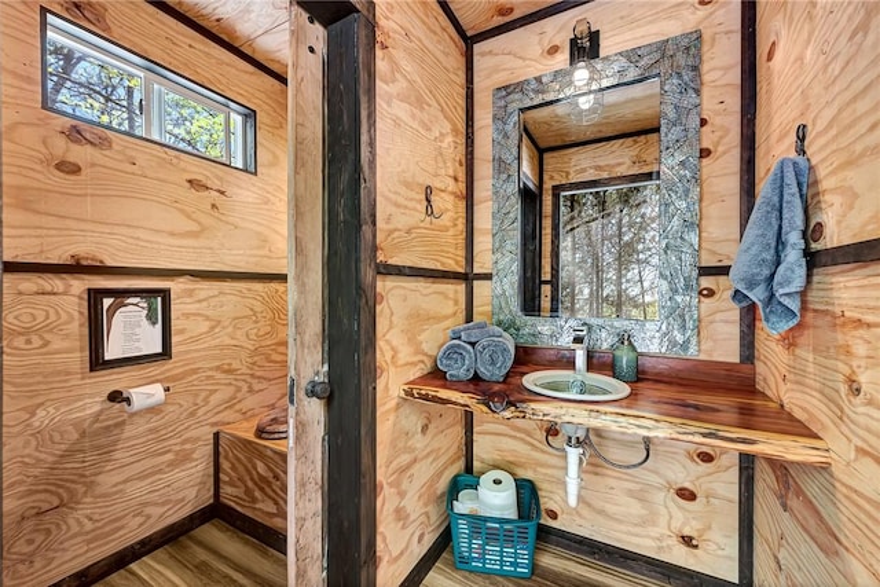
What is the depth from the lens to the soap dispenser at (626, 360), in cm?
142.3
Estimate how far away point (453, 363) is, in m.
1.430
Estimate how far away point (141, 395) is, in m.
1.594
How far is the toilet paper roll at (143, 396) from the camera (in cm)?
162.0
